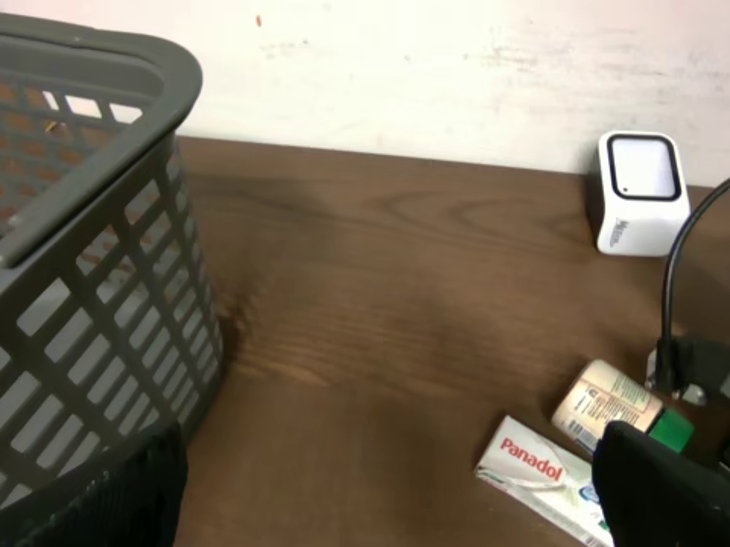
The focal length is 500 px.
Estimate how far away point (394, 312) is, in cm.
49.5
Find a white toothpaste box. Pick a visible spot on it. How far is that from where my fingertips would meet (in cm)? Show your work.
Where the fingertips would meet: pixel (381, 448), depth ≈ 9.5 cm
White toothpaste box: pixel (526, 465), depth ≈ 37.1 cm
Ahead = object depth − fingertip depth = 37.1 − 9.5 = 27.6 cm
Right of the fingertips ≈ 10.7 cm
Down from the fingertips ≈ 11.1 cm
Straight-line distance = √(ahead² + right² + down²) = √(27.6² + 10.7² + 11.1²) = 31.6 cm
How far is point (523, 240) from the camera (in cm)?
55.7
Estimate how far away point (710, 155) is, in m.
0.584
